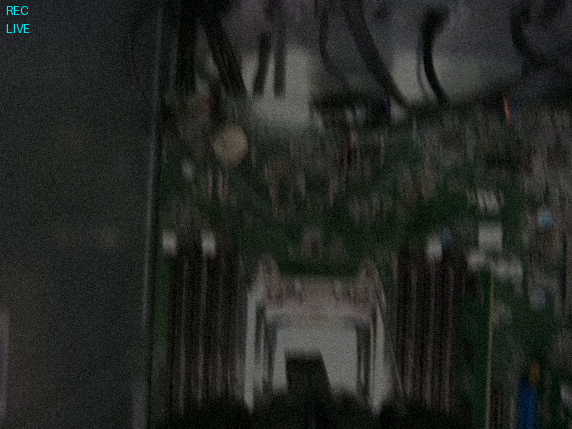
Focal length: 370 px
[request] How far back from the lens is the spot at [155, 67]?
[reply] 19.9cm.
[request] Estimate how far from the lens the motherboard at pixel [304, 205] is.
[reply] 20.3cm.
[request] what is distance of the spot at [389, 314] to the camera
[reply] 19.9cm.
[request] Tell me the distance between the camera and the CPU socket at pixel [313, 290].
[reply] 19.6cm.
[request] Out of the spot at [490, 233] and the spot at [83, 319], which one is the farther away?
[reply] The spot at [490, 233].
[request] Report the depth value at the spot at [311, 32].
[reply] 22.0cm.
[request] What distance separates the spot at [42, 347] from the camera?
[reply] 11.6cm.
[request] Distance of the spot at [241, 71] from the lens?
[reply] 22.3cm.
